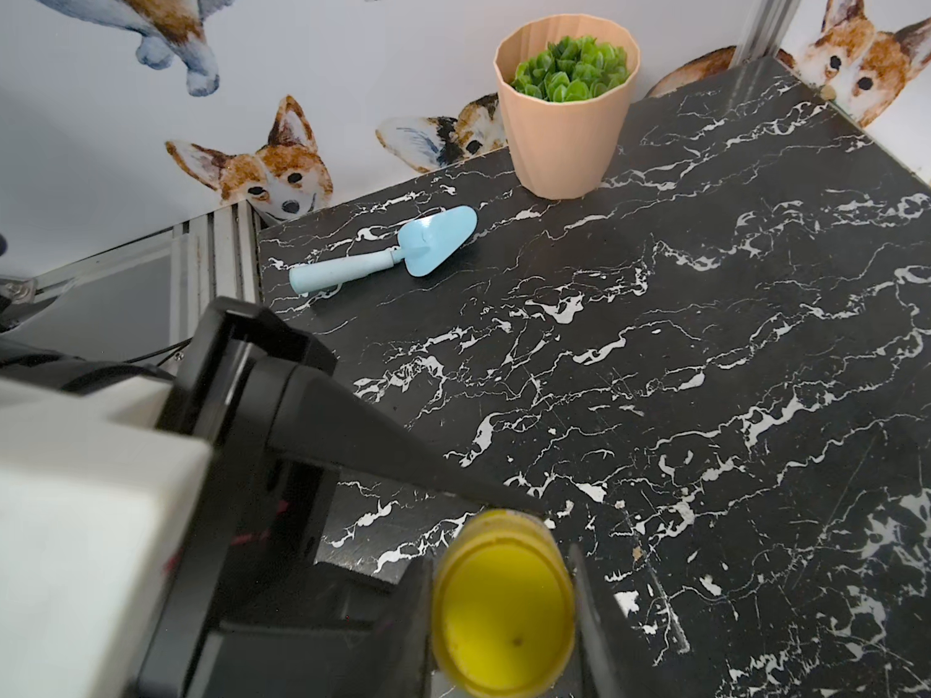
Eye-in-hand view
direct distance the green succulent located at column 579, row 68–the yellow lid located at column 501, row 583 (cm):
39.0
